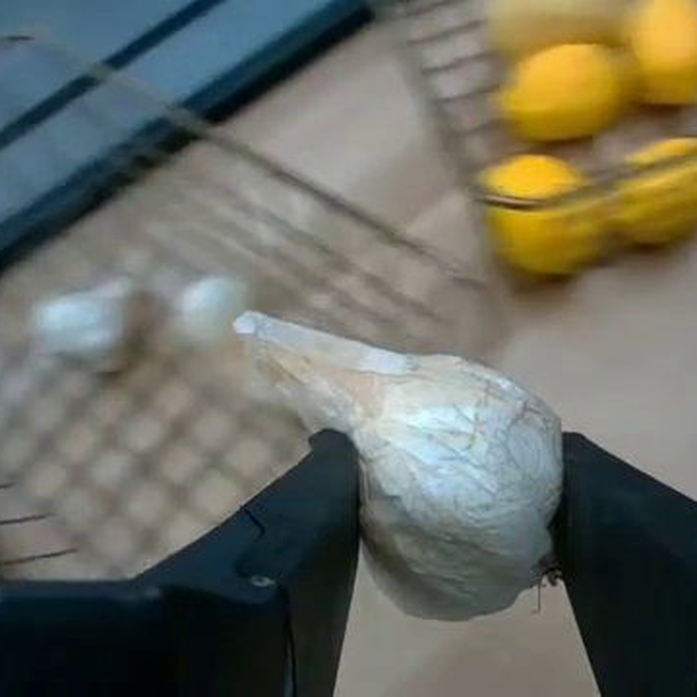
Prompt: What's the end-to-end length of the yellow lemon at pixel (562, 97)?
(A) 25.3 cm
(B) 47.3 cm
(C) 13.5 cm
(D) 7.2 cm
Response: D

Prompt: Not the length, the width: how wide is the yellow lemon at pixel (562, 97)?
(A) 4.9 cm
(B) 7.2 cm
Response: A

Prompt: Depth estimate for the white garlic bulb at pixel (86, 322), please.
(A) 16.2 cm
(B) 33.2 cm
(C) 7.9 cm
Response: B

